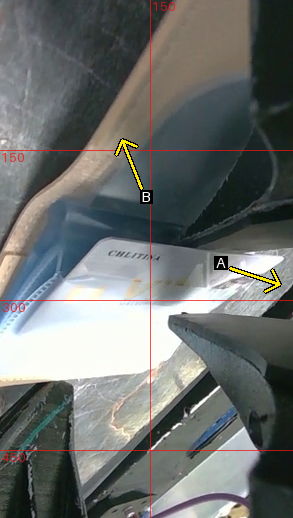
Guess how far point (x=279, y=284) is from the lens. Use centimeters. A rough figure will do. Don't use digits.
Twenty-two centimetres
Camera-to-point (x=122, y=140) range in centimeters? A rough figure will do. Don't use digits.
Eleven centimetres
